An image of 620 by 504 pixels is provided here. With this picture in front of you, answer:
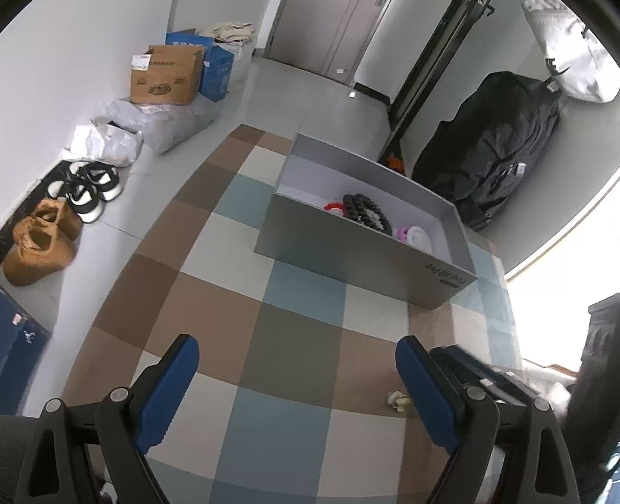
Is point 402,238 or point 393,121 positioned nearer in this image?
point 402,238

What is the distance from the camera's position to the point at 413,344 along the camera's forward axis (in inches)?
3.82

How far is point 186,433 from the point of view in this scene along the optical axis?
0.364 ft

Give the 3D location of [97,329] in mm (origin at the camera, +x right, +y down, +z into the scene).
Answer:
(-134, 47, 122)

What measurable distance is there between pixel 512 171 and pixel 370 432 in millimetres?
515

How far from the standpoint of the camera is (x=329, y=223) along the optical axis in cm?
16.9

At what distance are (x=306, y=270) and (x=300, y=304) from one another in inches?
1.23

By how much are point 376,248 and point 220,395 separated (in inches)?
5.47

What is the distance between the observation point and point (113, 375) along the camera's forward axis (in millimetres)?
112

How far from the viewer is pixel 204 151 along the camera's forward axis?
0.886 m

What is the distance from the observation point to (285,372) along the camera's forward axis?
0.510 feet

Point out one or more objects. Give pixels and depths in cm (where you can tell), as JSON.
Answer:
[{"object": "black bead bracelet", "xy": [365, 210]}, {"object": "grey box", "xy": [340, 255], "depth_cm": 19.1}, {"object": "black backpack", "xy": [495, 147], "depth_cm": 38.8}]

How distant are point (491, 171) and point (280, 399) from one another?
0.526 metres

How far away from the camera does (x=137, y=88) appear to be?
69.6 centimetres

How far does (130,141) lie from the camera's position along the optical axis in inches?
28.35

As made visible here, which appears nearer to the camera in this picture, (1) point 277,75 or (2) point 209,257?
(2) point 209,257

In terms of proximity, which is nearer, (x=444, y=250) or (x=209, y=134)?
(x=444, y=250)

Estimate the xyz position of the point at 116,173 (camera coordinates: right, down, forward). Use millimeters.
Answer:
(-561, -244, 604)
